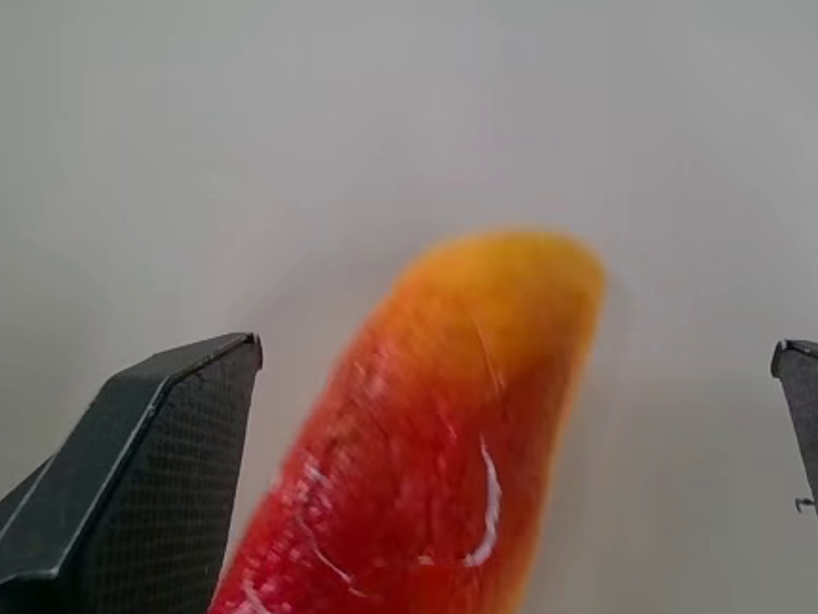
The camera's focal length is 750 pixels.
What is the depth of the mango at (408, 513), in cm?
13.0
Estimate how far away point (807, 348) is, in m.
0.10
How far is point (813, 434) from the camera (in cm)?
9.3
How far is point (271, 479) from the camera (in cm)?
15.0
